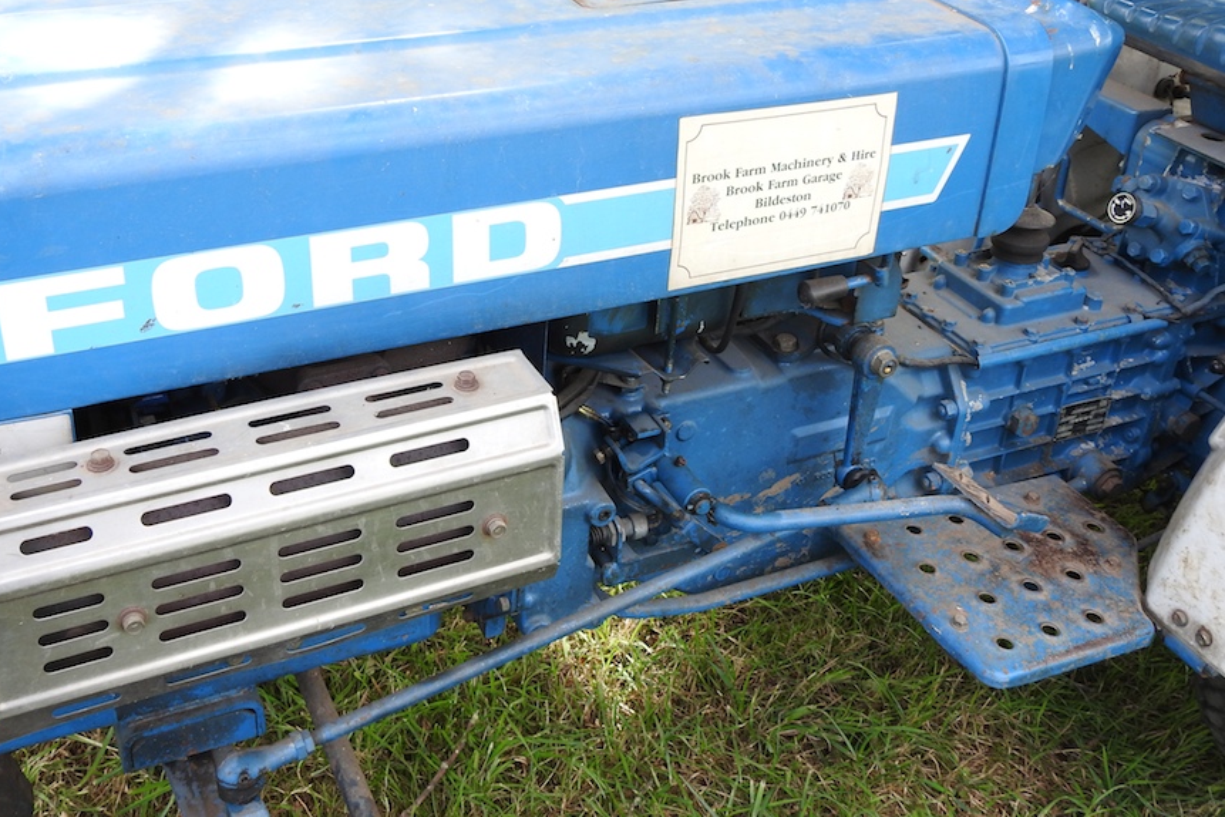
The metal linkage rod at (465, 672) further away than the engine side panel at (374, 153)? Yes or no?
=> Yes
From the camera, how far is point (128, 214)?
=> 1.41 metres
Which is farther from the spot the photo was taken from, point (944, 71) or the perforated metal heat shield at (249, 535)?
=> Point (944, 71)
Estimate the real-world distance between the metal linkage rod at (465, 672) and the engine side panel at (374, 153).
=> 0.50 metres
Need depth of point (1187, 578) from the camera.
=> 1.80 metres
